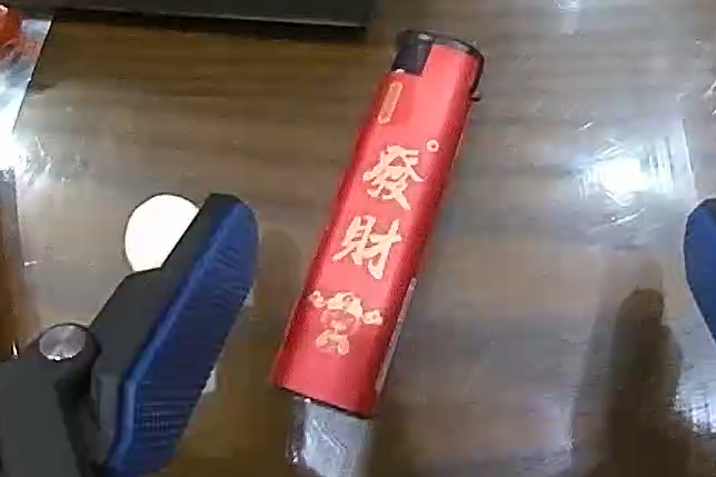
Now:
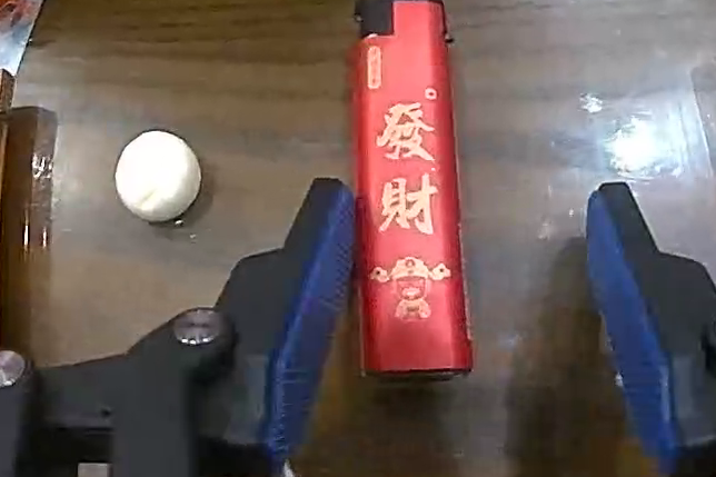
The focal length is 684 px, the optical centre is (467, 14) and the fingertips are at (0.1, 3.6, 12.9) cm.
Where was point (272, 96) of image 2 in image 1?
[284, 159]
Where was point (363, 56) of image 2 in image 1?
[378, 100]
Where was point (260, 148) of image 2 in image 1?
[271, 212]
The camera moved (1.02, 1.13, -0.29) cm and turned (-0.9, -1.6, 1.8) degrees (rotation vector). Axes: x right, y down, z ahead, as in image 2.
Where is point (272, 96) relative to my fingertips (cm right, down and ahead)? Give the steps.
Same point in image 1: (284, 159)
Lens distortion: small
With the camera's turn undone = (284, 159) rotated by (0.9, 1.6, -1.8) degrees = (309, 152)
Disparity in y = 152 − 96 = 56 px
Pixels from centre = 152 − 14 = 138 px
Depth = (focal length × move down − pixels from centre × move ahead) ÷ disparity = (684 × 1.13 − 138 × (-0.29)) ÷ 56 = (772.92 − (-40.02)) ÷ 56 = 812.94 ÷ 56 = 14.5 cm
Right of the camera ≈ -4.3 cm
Down from the camera ≈ 1.8 cm
Offset = (right, down, depth) − fingertips = (-4.3, 1.8, 14.5) − (0.1, 3.6, 12.9) = (-4.4, -1.8, 1.6) cm
Between the fingers? no
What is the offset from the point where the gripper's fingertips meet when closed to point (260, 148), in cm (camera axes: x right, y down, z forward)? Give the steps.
Same point in image 1: (271, 212)
Lens distortion: too large to triangulate
Depth by eye ≈ 14.0 cm
Right of the camera ≈ -4.4 cm
Down from the camera ≈ 2.9 cm
Offset = (right, down, depth) − fingertips = (-4.4, 2.9, 14.0) − (0.1, 3.6, 12.9) = (-4.5, -0.7, 1.1) cm
Between the fingers? maybe
